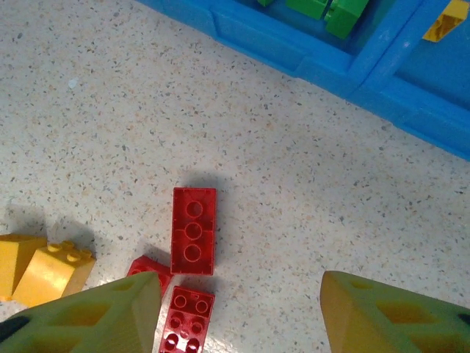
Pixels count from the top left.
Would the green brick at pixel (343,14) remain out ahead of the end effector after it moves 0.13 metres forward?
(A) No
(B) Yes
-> (B)
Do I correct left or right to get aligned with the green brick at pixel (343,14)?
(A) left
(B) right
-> (B)
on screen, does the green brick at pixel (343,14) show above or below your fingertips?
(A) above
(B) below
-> (A)
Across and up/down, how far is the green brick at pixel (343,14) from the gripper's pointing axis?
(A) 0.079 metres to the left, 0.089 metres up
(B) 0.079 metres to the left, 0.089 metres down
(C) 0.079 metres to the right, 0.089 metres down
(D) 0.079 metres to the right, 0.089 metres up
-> (D)
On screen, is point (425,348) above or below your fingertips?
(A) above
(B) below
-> (B)
